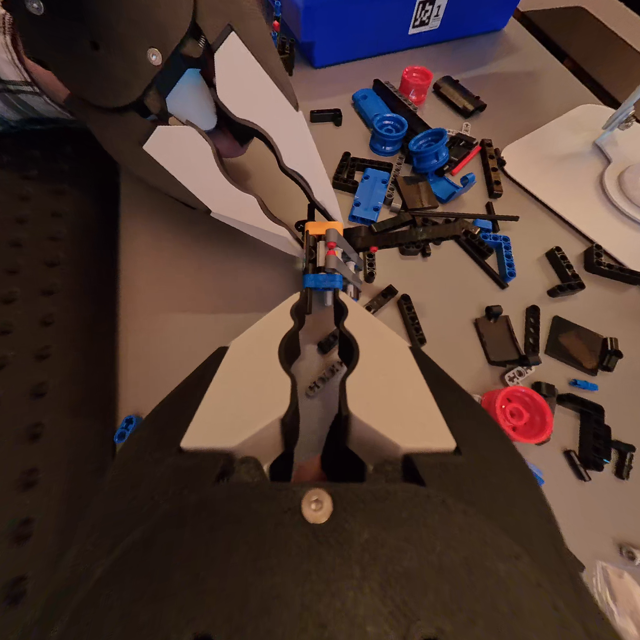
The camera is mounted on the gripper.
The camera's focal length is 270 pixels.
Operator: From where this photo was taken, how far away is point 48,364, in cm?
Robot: The camera is 15.3 centimetres from point 48,364.
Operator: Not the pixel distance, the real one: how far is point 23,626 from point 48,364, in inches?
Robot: I get 4.5 inches.
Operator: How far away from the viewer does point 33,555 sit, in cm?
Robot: 12.1 centimetres from the camera.
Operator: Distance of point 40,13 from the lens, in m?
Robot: 0.107 metres from the camera.
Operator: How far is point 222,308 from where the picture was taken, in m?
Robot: Looks like 0.191 metres.
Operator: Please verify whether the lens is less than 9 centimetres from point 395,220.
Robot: No
